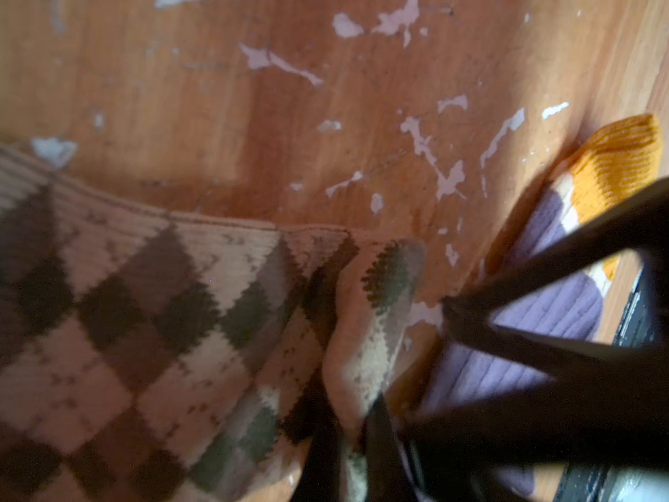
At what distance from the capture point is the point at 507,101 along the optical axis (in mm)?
112

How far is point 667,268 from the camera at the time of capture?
0.237 feet

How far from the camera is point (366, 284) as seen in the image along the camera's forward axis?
73 millimetres

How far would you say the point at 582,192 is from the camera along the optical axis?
0.429ft

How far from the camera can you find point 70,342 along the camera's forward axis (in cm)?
6.8

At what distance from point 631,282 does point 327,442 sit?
24.7cm

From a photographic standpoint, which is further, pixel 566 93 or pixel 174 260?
pixel 566 93

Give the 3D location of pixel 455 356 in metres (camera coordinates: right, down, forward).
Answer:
(0.053, 0.043, 0.122)

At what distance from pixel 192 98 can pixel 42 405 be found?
7.5cm

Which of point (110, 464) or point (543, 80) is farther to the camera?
point (543, 80)

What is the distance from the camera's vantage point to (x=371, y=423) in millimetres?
77

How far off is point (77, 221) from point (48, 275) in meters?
0.01

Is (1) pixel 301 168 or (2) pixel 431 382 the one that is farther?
(2) pixel 431 382

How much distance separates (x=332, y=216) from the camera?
9.4cm

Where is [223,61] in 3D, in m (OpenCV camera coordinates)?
(-0.029, -0.046, 0.073)

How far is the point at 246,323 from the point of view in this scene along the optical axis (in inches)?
3.19

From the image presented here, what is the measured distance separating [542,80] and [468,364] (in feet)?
0.40
